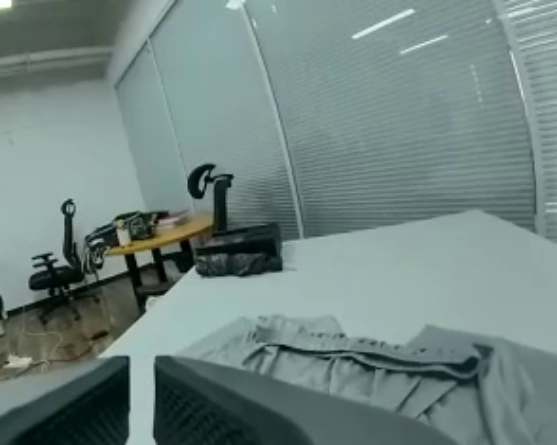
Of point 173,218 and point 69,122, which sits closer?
point 173,218

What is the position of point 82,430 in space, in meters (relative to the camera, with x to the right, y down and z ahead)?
(-0.050, 0.064, 0.060)

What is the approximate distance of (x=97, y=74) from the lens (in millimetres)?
2670

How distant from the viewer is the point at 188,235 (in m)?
1.635

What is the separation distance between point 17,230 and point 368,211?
3.094 m

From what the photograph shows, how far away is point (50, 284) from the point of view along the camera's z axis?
80.40 inches

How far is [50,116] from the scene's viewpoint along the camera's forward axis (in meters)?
2.309

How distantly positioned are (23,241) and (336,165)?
2960mm

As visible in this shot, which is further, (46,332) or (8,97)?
(8,97)

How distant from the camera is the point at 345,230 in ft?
4.963

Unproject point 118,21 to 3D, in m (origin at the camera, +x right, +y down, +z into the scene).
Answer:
(-1.409, -2.070, 2.188)

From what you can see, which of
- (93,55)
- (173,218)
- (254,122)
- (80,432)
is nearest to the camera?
(80,432)

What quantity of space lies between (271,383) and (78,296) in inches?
127.07

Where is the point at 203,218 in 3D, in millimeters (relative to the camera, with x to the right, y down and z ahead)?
(-524, -25, 2031)

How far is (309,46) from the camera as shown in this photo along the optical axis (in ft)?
4.246

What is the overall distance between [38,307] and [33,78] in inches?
105.06

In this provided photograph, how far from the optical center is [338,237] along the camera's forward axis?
1.036 meters

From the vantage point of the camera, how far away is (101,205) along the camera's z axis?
273.9 centimetres

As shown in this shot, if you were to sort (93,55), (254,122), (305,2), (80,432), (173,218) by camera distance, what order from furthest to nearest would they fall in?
(93,55) > (173,218) > (254,122) > (305,2) > (80,432)

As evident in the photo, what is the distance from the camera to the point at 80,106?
2.543 m

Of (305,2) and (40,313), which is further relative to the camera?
(40,313)

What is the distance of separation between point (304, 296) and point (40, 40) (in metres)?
3.617

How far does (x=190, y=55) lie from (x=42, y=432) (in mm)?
2195
